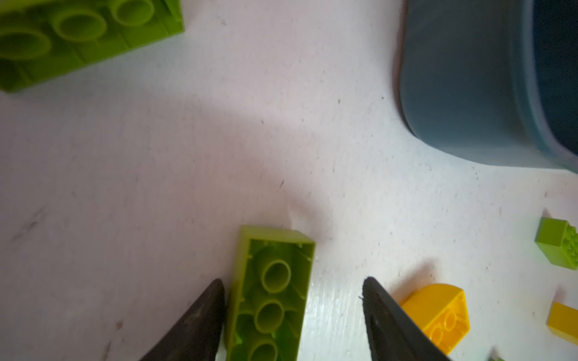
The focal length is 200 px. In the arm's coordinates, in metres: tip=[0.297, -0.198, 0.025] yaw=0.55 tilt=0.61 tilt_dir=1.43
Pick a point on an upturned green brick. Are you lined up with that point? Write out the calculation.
Upturned green brick: pixel (271, 293)
Going straight down, the gripper lands at: (289, 294)
Gap right in the picture: about -0.008 m
Gap up in the picture: about 0.002 m
Picture right, in the arm's axes = (cos(yaw), sin(yaw)) = (cos(0.55), sin(0.55)) = (0.853, 0.523)
Picture up, in the arm's axes = (-sin(yaw), cos(yaw)) = (-0.523, 0.853)
Move = gap right * picture right + gap up * picture up = -0.008 * (0.853, 0.523) + 0.002 * (-0.523, 0.853) = (-0.008, -0.002) m
Goal = tip + move = (0.297, -0.198) + (-0.008, -0.002) = (0.289, -0.200) m
Length of the move = sqrt((-0.008)^2 + (-0.002)^2) = 0.008 m
Lined up (within 0.02 m)? 0.008 < 0.02, so yes
